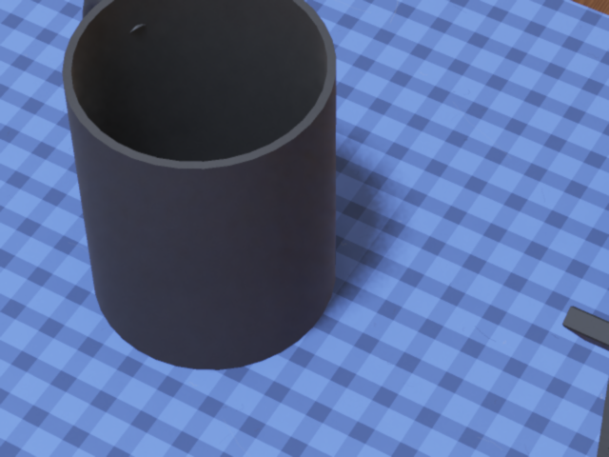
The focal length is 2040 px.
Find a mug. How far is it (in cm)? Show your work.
Pixel: (215, 224)
Edges: (78, 185), (335, 185)
Span in the image = 335 - 78 = 257 px
Real span ≈ 8.9 cm
Depth = focal length × real span / span in the image = 2040 × 8.9 / 257 = 70.6 cm
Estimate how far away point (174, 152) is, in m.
0.774
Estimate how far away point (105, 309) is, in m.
0.747
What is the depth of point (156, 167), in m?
0.651
